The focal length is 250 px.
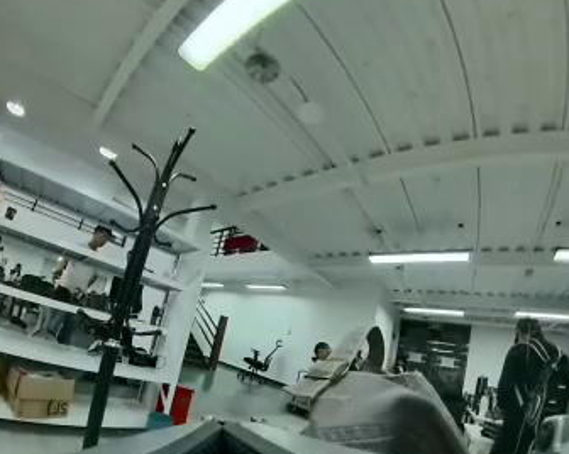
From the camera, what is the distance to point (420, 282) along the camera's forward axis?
15.306ft

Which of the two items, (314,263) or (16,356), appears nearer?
(16,356)

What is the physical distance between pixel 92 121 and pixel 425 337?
7.516m

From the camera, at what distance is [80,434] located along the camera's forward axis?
1.056m

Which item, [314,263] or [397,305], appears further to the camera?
[397,305]

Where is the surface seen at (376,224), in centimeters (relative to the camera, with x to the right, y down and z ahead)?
(117.0, -5.7, 337.4)

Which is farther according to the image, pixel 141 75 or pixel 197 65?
pixel 141 75

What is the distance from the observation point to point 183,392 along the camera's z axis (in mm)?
1775

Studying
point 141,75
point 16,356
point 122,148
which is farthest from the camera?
point 122,148

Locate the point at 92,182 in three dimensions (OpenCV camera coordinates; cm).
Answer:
(-213.5, -64.8, 247.1)

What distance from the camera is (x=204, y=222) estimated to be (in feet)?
9.484

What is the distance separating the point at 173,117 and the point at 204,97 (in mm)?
418

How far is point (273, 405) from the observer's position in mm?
3535

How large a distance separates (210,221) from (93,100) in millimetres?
1776

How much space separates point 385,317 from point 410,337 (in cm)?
163.5

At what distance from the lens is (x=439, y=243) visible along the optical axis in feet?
11.074

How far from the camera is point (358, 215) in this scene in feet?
10.767

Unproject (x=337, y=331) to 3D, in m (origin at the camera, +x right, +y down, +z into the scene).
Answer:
(1.088, 1.923, 4.692)

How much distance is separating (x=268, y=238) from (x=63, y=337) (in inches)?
115.70

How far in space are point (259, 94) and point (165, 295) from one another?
2021 mm

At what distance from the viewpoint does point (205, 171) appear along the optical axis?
9.798ft

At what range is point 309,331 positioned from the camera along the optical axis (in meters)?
4.857

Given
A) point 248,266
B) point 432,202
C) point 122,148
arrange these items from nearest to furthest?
point 122,148, point 432,202, point 248,266
